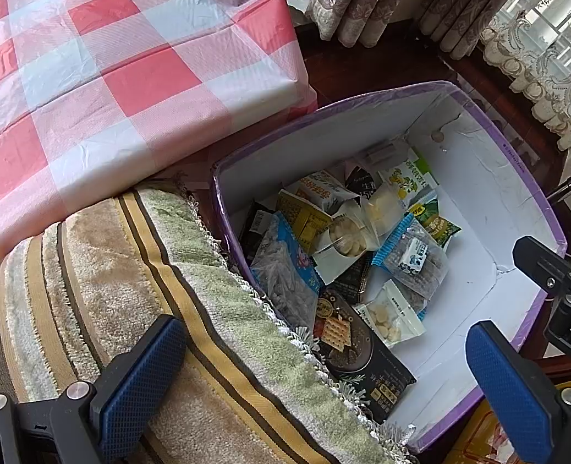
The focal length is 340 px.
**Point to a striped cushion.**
(213, 416)

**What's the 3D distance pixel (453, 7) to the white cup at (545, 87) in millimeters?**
Not visible

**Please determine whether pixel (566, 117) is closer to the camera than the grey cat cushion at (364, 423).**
Grey cat cushion not visible

